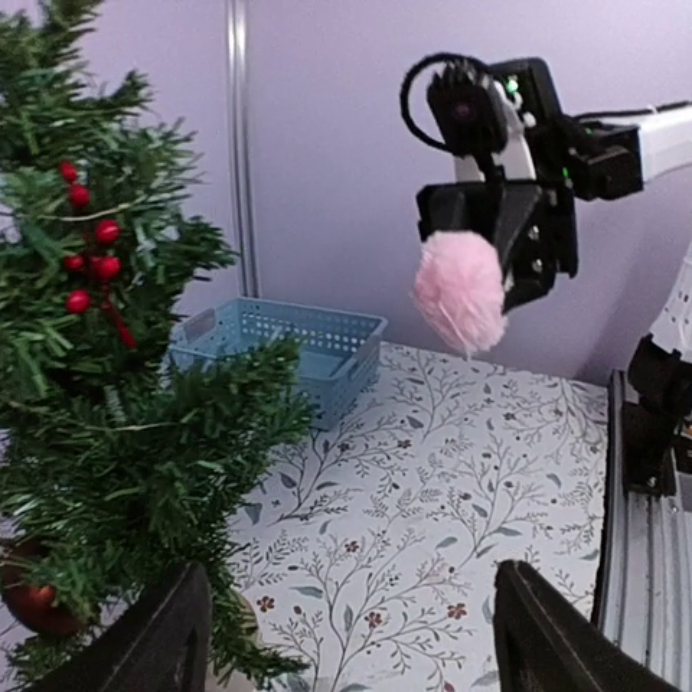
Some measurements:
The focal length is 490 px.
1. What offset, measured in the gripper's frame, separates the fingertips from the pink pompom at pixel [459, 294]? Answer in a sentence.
Move 1.9 in to the right, 0.5 in up and 5.5 in forward.
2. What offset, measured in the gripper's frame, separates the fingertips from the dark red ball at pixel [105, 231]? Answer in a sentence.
Move 3.4 in to the left, 2.1 in up and 3.7 in forward.
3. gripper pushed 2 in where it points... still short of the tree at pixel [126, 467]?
yes
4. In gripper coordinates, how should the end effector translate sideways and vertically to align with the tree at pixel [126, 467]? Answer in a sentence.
The alignment correction needed for the tree at pixel [126, 467] in the gripper's own frame is 4.3 in to the left and 2.4 in down.
